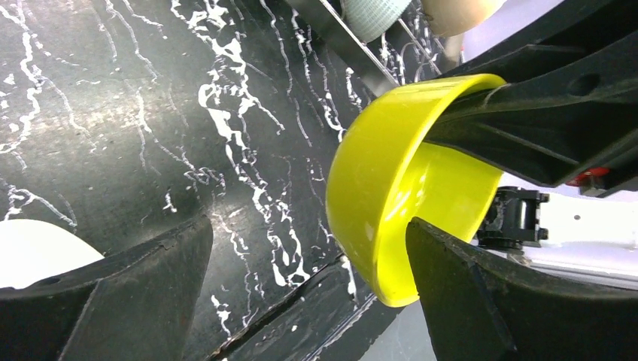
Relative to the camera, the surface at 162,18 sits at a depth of 25.9 cm.
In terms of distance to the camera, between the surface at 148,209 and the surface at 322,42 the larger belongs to the surface at 322,42.
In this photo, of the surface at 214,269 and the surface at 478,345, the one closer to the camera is the surface at 478,345.
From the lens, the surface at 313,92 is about 36.3 cm away.
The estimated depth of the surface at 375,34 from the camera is 31.7 cm.
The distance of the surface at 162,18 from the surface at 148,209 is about 15.3 cm.
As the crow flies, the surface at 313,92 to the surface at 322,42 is 6.3 cm.
